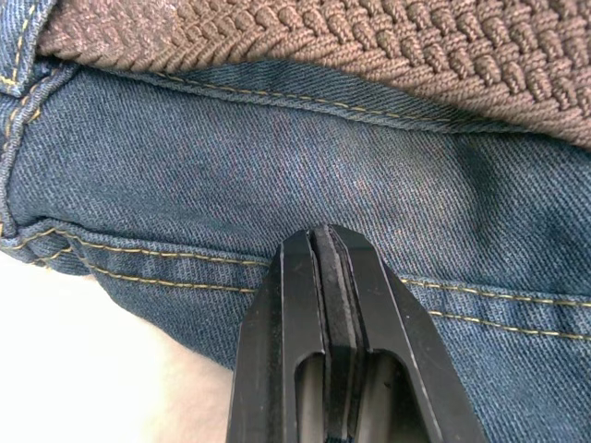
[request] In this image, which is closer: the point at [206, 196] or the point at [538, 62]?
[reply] The point at [538, 62]
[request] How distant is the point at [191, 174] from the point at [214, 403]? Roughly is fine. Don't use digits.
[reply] Sixty-two millimetres
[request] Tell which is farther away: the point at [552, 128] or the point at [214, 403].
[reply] The point at [214, 403]
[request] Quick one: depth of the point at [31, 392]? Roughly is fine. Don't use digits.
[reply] One hundred two millimetres
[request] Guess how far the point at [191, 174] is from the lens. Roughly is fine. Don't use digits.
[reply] Ninety-five millimetres
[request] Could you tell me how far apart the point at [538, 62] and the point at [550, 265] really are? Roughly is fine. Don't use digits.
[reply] Forty-seven millimetres
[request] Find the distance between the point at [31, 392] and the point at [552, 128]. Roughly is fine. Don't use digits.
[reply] One hundred forty-eight millimetres
